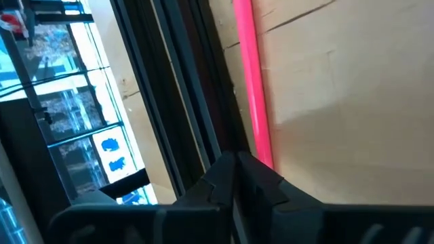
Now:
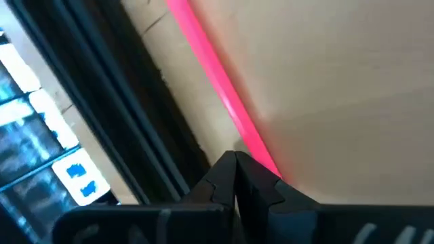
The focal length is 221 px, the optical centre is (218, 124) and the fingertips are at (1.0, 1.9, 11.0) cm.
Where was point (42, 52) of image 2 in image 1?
[127, 45]
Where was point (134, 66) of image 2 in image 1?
[210, 77]
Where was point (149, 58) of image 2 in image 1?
[226, 71]
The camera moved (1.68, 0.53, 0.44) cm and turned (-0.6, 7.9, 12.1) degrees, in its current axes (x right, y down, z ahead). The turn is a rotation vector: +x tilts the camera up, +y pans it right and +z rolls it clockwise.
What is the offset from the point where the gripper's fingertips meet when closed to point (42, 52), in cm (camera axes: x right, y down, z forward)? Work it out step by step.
Match in image 1: (127, 45)
Lens distortion: small
With the camera's turn undone = (127, 45) rotated by (0.6, -7.9, -12.1) degrees = (72, 62)
Shift in x = 72 - 42 = 30 px
Pixels from centre = 72 - 218 = -146 px
Depth = (focal length * move right - pixels from centre * move ahead) / shift = (221 * 1.68 - (-146) * 0.44) / 30 = (371.28 - (-64.24)) / 30 = 435.52 / 30 = 14.5 cm
Right of the camera ~ -11.8 cm
Down from the camera ~ -4.8 cm
Offset = (right, down, depth) - fingertips = (-11.8, -4.8, 14.5) - (1.0, 1.9, 11.0) = (-12.8, -6.7, 3.5) cm
Between the fingers? no
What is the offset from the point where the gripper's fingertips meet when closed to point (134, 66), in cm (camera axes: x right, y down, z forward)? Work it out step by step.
Match in image 1: (210, 77)
Lens distortion: small
With the camera's turn undone = (210, 77) rotated by (0.6, -7.9, -12.1) degrees = (169, 80)
Shift in x = 169 - 134 = 35 px
Pixels from centre = 169 - 218 = -49 px
Depth = (focal length * move right - pixels from centre * move ahead) / shift = (221 * 1.68 - (-49) * 0.44) / 35 = (371.28 - (-21.56)) / 35 = 392.84 / 35 = 11.2 cm
Right of the camera = (x - centre x) * depth / focal length = (134 - 218) * 11.2 / 221 = -4.3 cm
Down from the camera = (y - centre y) * depth / focal length = (66 - 124) * 11.2 / 221 = -2.9 cm
Offset = (right, down, depth) - fingertips = (-4.3, -2.9, 11.2) - (1.0, 1.9, 11.0) = (-5.3, -4.8, 0.2) cm
Between the fingers? no
